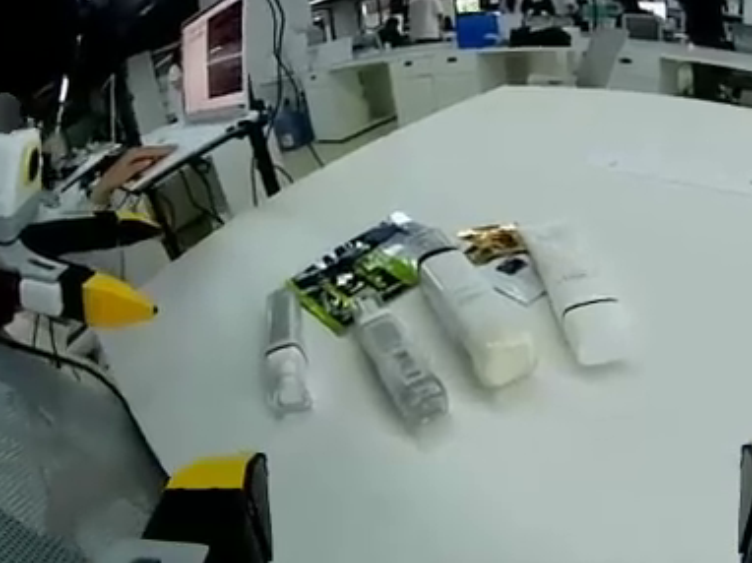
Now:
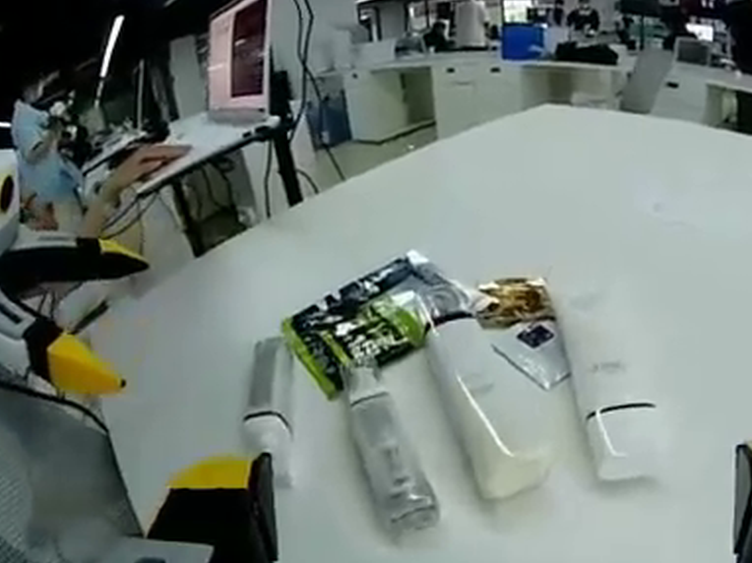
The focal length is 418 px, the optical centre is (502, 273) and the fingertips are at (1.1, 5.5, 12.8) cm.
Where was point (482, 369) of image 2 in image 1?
[469, 284]
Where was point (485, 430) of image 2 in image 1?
[477, 327]
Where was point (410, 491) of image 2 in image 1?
[422, 381]
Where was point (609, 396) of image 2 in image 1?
[578, 296]
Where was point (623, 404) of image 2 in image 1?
[590, 300]
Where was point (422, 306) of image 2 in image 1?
[411, 252]
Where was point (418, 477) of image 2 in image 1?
[427, 371]
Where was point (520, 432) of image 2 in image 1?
[507, 326]
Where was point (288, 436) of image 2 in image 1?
[304, 364]
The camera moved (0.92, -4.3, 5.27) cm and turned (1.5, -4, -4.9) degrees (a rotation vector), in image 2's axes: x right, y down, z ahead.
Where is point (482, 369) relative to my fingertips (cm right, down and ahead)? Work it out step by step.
In image 1: (469, 284)
Lens distortion: small
Without the rotation = (469, 284) rotated by (-1.5, 4, 4.9) degrees = (497, 293)
Parallax in y = 293 - 369 = -76 px
Pixels from centre = 293 - 273 = 20 px
Depth = (focal length · move down - pixels from centre · move ahead) / parallax = (418 · (-4.3) - 20 · 5.27) / (-76) = (-1797.4 - 105.4) / (-76) = -1902.8 / (-76) = 25.0 cm
Right of the camera ≈ -1.3 cm
Down from the camera ≈ 5.9 cm
From the fingertips = (right, down, depth) - fingertips = (-1.3, 5.9, 25.0) - (1.1, 5.5, 12.8) = (-2.4, 0.4, 12.2) cm
Between the fingers? no
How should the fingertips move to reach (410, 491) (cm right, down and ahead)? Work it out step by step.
In image 1: (422, 381)
Lens distortion: too large to triangulate
Depth by eye ≈ 18.5 cm
Right of the camera ≈ -4.6 cm
Down from the camera ≈ 10.9 cm
From the fingertips = (right, down, depth) - fingertips = (-4.6, 10.9, 18.5) - (1.1, 5.5, 12.8) = (-5.7, 5.4, 5.7) cm
Between the fingers? no
